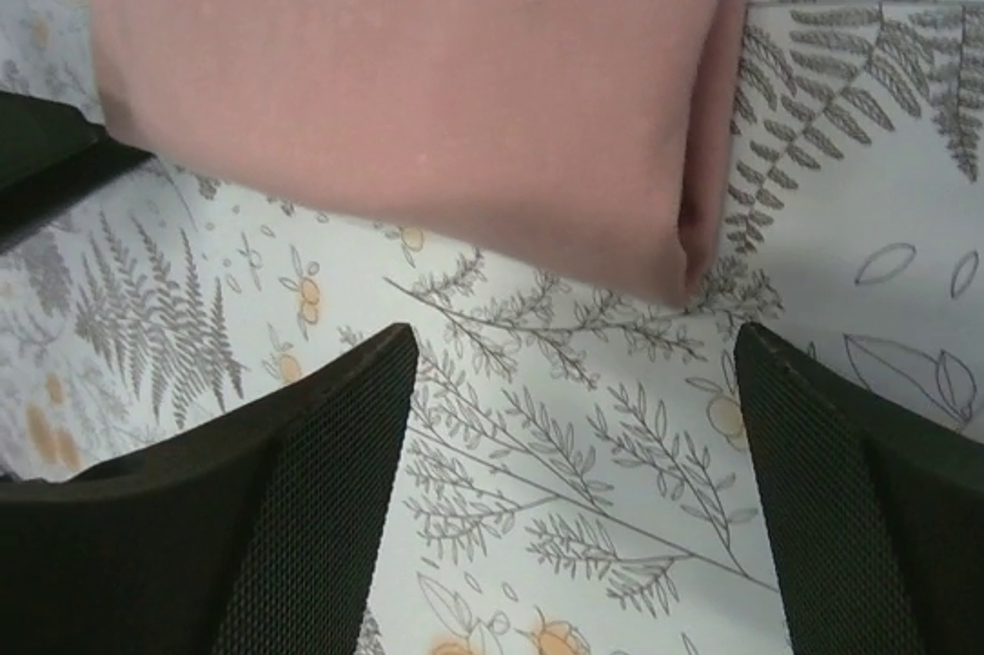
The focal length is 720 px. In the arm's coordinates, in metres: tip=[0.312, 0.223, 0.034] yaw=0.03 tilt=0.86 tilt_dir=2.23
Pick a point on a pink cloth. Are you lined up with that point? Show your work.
Pink cloth: pixel (454, 20)
Spot straight below the gripper: (631, 312)
Error right in the picture ≈ -0.044 m
Error up in the picture ≈ 0.066 m
Picture right, in the arm's axes = (cos(yaw), sin(yaw)) = (cos(0.03), sin(0.03)) = (1.000, 0.030)
Picture up, in the arm's axes = (-sin(yaw), cos(yaw)) = (-0.030, 1.000)
Move = error right × picture right + error up × picture up = -0.044 × (1.000, 0.030) + 0.066 × (-0.030, 1.000) = (-0.046, 0.065) m
Target = tip + move = (0.312, 0.223) + (-0.046, 0.065) = (0.266, 0.288) m
Length of the move = √((-0.046)² + 0.065²) = 0.080 m
Lined up (within 0.02 m)? 0.080 ≥ 0.02, so no
